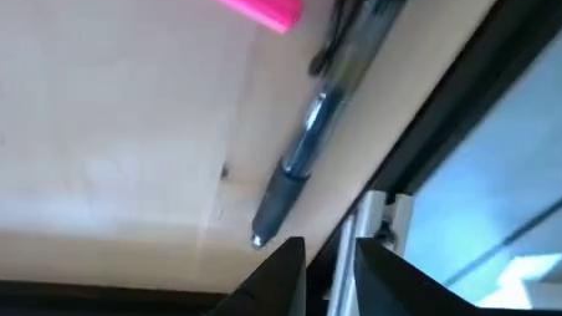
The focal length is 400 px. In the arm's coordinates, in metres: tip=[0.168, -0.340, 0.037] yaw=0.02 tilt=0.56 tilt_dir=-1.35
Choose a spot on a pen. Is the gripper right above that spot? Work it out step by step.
Pen: at (296, 166)
Spot straight below the gripper: (318, 170)
Error right in the image ≈ -0.007 m
Error up in the image ≈ 0.003 m
Image right, in the arm's axes = (cos(yaw), sin(yaw)) = (cos(0.02), sin(0.02)) = (1.000, 0.020)
Image up, in the arm's axes = (-sin(yaw), cos(yaw)) = (-0.020, 1.000)
Move = error right × image right + error up × image up = -0.007 × (1.000, 0.020) + 0.003 × (-0.020, 1.000) = (-0.007, 0.003) m
Goal = tip + move = (0.168, -0.340) + (-0.007, 0.003) = (0.161, -0.337) m
Length of the move = √((-0.007)² + 0.003²) = 0.008 m
Lined up (within 0.02 m)? 0.008 < 0.02, so yes
